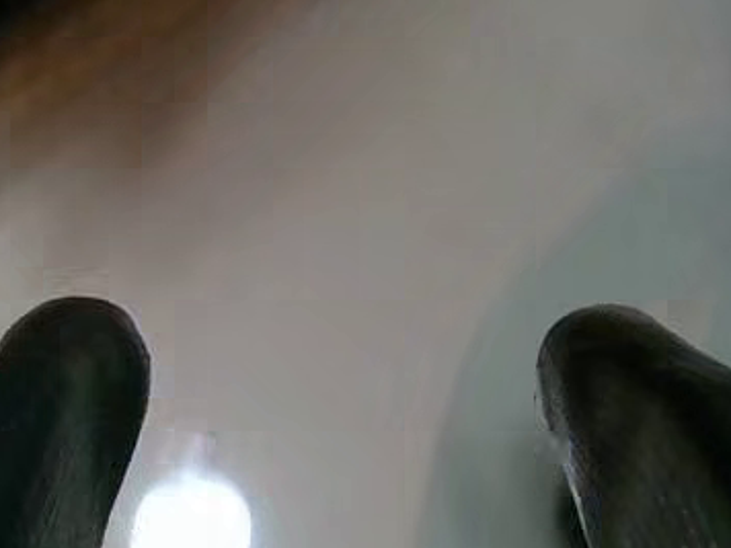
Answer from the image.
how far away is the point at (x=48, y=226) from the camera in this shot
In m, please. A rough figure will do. Depth: 0.82 m.
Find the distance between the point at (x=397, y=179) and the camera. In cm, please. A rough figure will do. It's 86 cm away.
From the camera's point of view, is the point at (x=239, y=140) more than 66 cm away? yes
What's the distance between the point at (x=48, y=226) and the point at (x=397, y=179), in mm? Estimated: 358 mm.
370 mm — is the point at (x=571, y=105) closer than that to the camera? no
